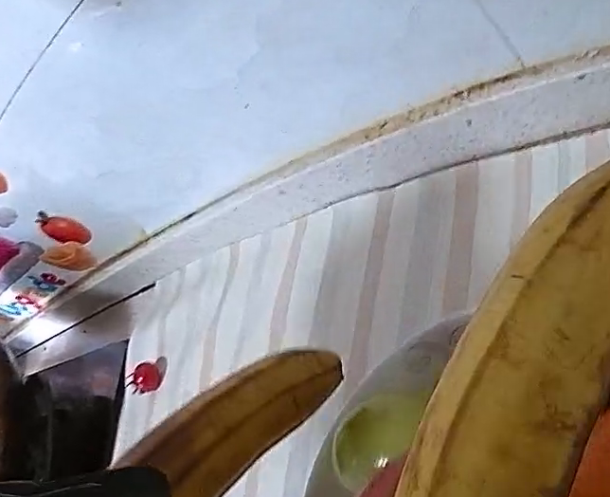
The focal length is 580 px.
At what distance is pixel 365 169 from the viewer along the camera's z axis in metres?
0.38

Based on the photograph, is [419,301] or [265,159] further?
[265,159]

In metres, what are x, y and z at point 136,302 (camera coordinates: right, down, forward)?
(-0.183, 0.049, 0.619)

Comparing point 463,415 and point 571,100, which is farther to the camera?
point 571,100

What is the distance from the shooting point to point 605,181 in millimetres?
106

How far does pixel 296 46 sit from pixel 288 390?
7.49 inches

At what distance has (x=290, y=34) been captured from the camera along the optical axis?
0.31 meters

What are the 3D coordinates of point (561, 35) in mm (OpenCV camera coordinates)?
(118, -114, 263)

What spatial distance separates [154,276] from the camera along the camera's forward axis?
0.58m

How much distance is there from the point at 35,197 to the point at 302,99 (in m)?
0.29

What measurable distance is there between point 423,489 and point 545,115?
256 mm

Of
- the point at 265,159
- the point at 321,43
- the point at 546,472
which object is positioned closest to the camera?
the point at 546,472

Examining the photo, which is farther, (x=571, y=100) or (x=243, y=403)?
(x=571, y=100)

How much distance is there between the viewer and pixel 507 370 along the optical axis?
99mm

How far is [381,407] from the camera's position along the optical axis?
0.24 meters

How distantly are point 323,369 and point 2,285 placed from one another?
2.062 feet

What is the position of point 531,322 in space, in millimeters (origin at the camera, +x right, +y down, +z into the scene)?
(41, 13, 100)

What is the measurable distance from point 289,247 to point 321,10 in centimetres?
19.7

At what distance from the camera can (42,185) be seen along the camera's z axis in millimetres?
482

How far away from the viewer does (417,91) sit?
327 millimetres

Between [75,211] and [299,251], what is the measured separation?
23.4cm

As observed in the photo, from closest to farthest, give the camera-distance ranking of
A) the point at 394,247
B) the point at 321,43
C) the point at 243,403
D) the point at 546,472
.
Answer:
1. the point at 546,472
2. the point at 243,403
3. the point at 321,43
4. the point at 394,247

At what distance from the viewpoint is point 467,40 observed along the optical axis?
285 mm
